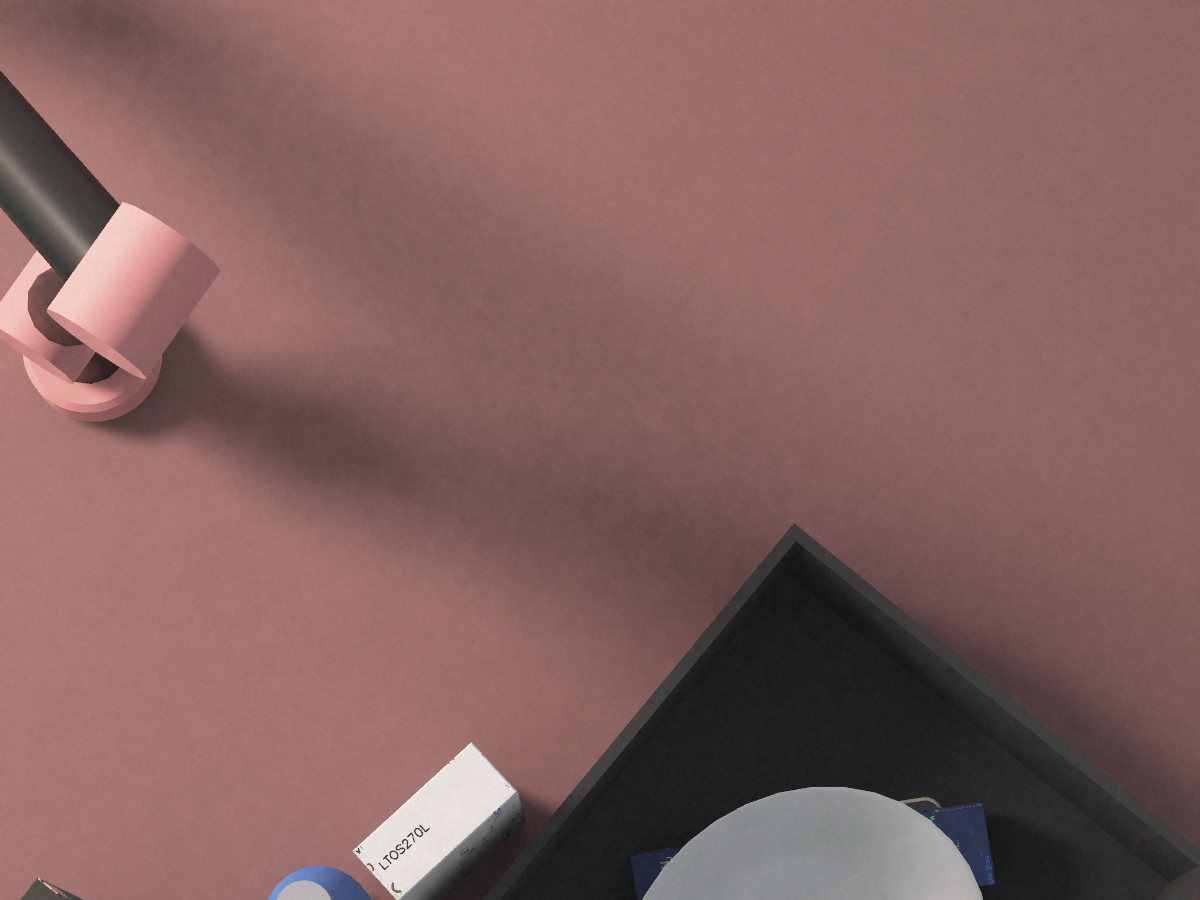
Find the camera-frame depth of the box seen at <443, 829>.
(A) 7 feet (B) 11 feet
A
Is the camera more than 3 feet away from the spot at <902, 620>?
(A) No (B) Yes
B
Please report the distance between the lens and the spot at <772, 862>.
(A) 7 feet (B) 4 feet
A
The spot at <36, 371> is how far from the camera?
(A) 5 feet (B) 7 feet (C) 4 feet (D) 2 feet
B
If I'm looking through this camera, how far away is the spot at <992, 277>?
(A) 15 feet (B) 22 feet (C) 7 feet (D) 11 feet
C
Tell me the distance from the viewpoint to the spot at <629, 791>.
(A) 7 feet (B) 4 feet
A
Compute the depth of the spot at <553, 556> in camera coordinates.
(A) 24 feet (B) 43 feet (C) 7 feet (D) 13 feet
C
